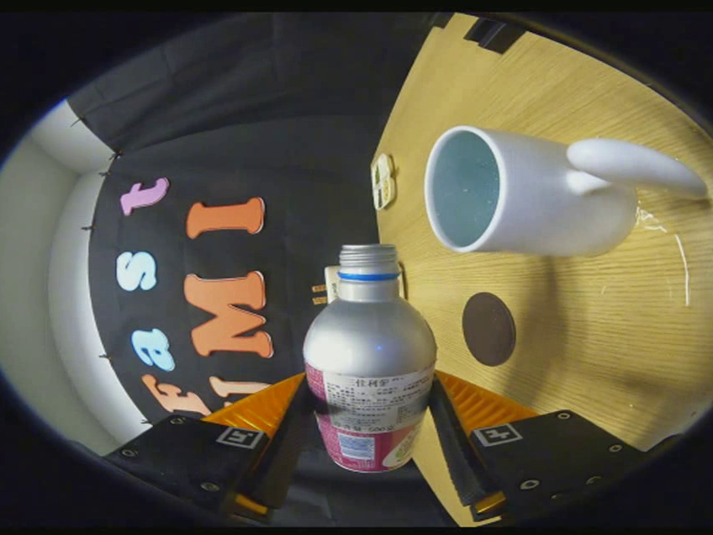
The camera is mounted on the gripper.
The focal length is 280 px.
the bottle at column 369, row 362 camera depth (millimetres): 102
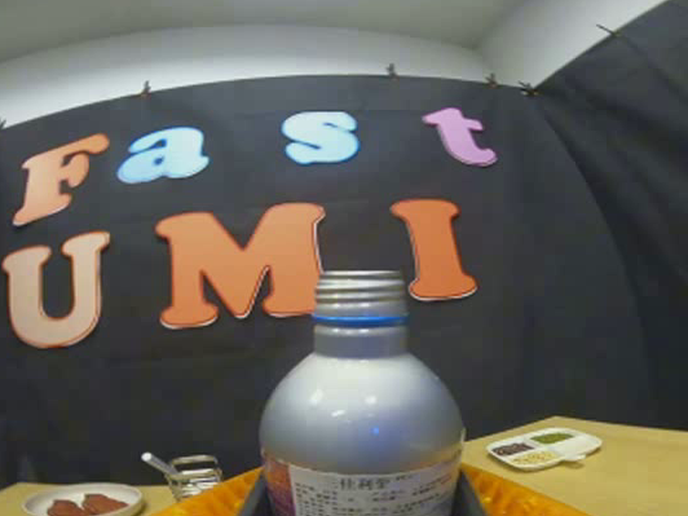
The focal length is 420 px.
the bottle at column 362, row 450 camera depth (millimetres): 98
